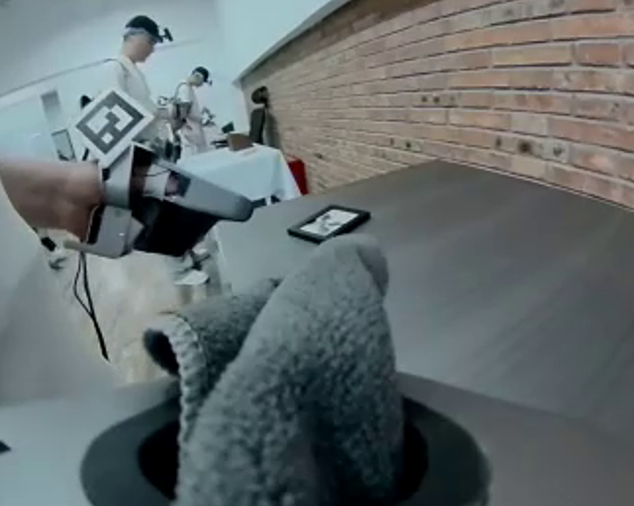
Q1. Estimate the camera's range to point (203, 263).
A1. Approximately 7.2 ft.

Q2. quick q: point (315, 185) under 20 ft from the cam? Return a boolean.
A2. True

Q3. Who's closer to the camera, point (517, 340) or point (269, 230)?
A3. That would be point (517, 340).

Q4. Need depth of point (530, 275) from the camera.
A4. Its depth is about 1.3 ft.

Q5. Camera distance of point (89, 81)?
A5. The camera is 9.5 ft from point (89, 81).

Q6. Compute the depth of point (120, 328) in camera coordinates.
A6. I'd estimate 5.4 ft.

Q7. Based on this photo, what's the distance between point (120, 328) and point (203, 263)?
A7. Roughly 2.5 ft in a straight line.

